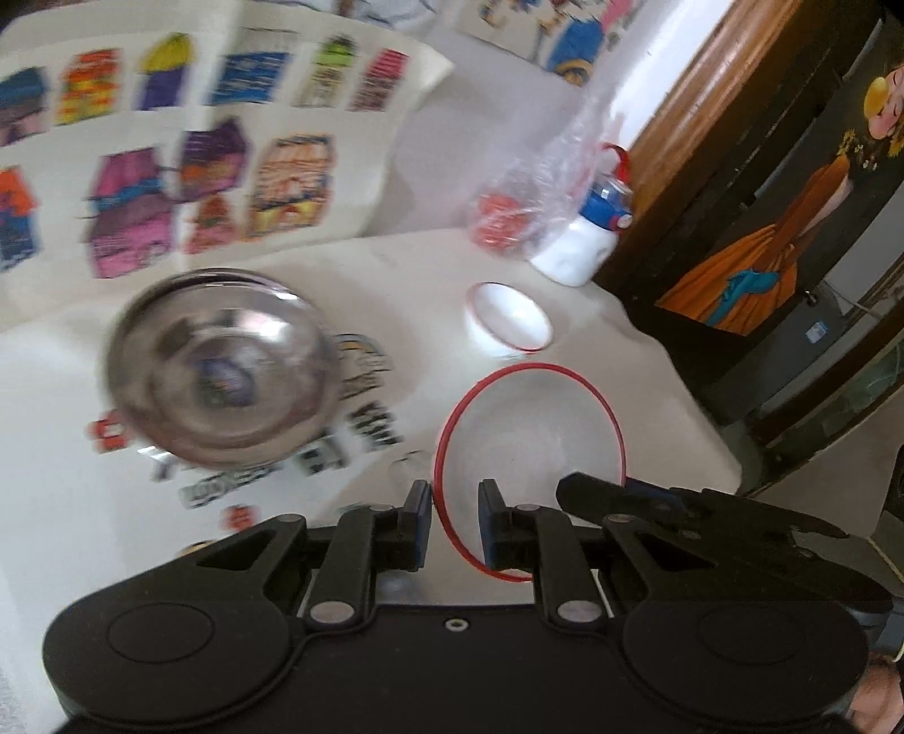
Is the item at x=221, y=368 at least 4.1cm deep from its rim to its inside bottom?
no
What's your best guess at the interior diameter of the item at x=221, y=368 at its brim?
14.9cm
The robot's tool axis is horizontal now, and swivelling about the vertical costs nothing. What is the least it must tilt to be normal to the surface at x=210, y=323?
63°
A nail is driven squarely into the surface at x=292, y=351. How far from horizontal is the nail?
58°
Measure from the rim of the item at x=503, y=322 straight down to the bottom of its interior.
2.6cm
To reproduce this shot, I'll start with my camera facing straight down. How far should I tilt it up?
46°
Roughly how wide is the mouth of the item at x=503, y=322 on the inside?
8.1cm
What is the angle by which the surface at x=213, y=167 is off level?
88°
